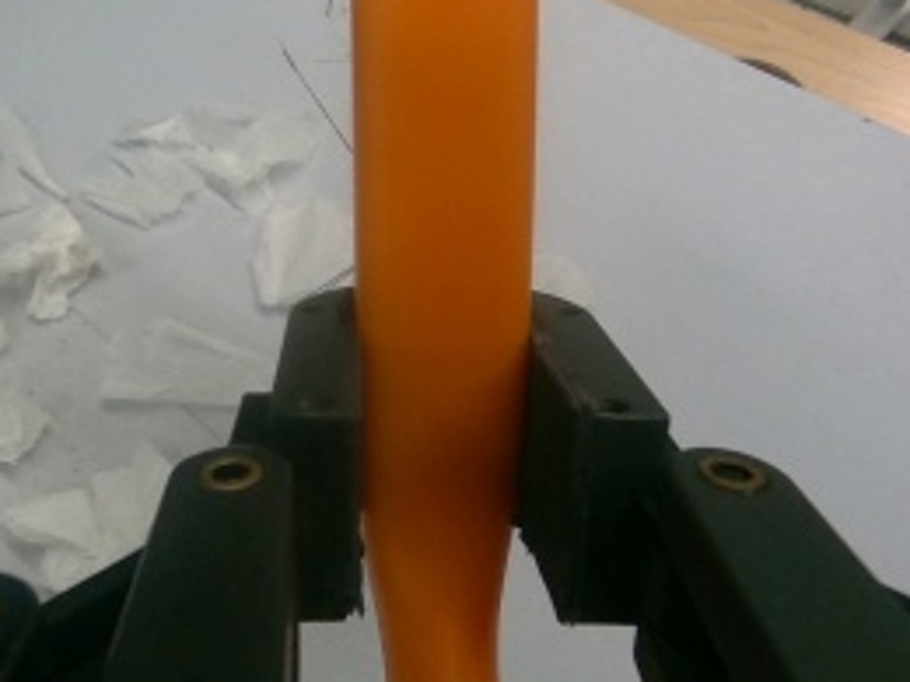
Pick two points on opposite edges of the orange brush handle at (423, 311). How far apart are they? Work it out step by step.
True span ~ 2.0 cm
Endpoints: (358, 311), (526, 311)
Apparent span = 526 - 358 = 168 px
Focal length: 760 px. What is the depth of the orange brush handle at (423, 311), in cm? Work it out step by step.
Depth = focal length * true span / apparent span = 760 * 2.0 / 168 = 9.0 cm
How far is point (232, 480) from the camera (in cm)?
7.3
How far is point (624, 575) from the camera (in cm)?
7.8
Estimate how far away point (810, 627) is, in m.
0.052
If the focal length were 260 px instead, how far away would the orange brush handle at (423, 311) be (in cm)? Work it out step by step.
Depth = focal length * true span / apparent span = 260 * 2.0 / 168 = 3.1 cm
